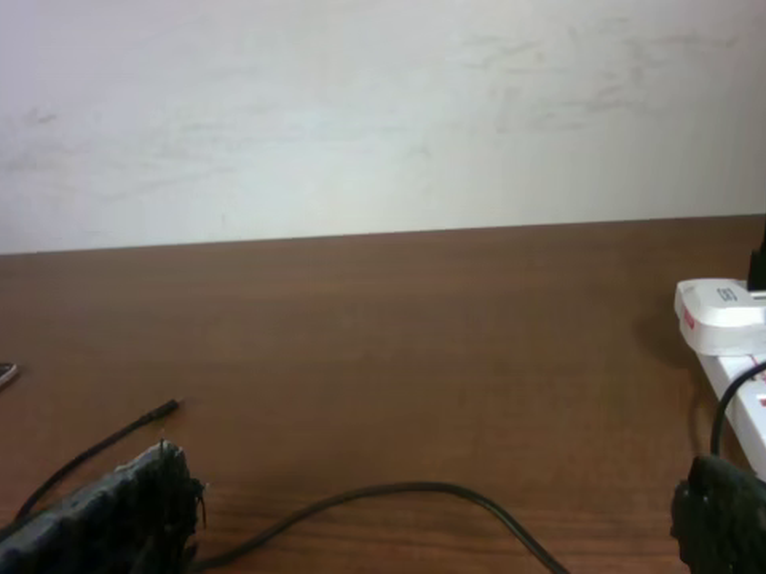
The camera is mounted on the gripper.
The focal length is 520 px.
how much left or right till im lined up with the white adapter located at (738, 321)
Right by 7.4 in.
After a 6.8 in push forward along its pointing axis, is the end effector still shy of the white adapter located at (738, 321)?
Yes.
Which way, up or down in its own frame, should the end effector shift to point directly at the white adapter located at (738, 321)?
Down.
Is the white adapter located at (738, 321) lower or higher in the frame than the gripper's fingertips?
Higher.
